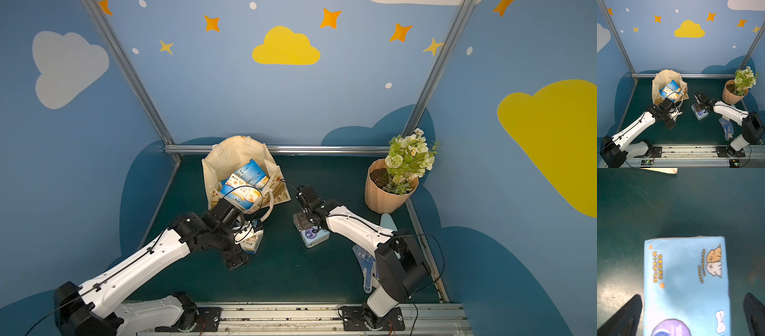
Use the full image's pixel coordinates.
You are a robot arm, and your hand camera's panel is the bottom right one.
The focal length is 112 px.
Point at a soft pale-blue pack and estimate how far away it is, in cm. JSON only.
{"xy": [686, 282], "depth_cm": 11.8}
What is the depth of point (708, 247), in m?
0.124
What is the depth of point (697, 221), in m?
0.196
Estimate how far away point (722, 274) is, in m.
0.123
